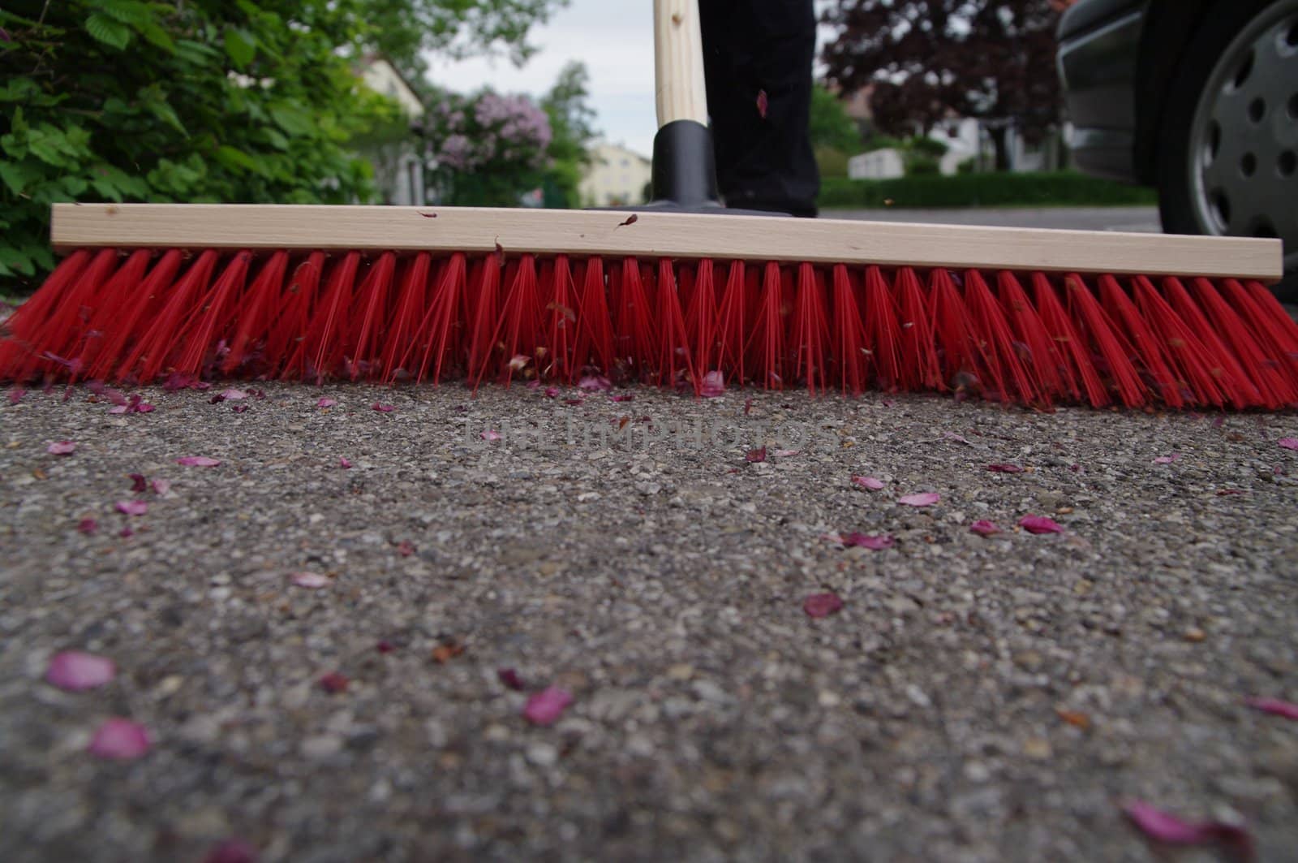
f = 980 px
Input: Find the distance between the red bristle near (1140, 341) and the camera. In m, please. Leave out the unit.
Output: 0.483
Input: Checking: how far is the red bristle near (1140, 341) from pixel (176, 223), in m? Leave out the unit.
Output: 0.477
Input: How far does the camera sit from pixel (176, 223), in m? Leave out the unit.
Output: 0.481
Input: How far is pixel (874, 280) located from pixel (926, 714), in m? Leave out the unit.
Output: 0.213
Input: Pixel (874, 280) is how far from the camera, in m? Leave out the unit.
Output: 0.486
Input: How much distance separates the camera from pixel (926, 714), in m? Leave out the unit.
Output: 0.379
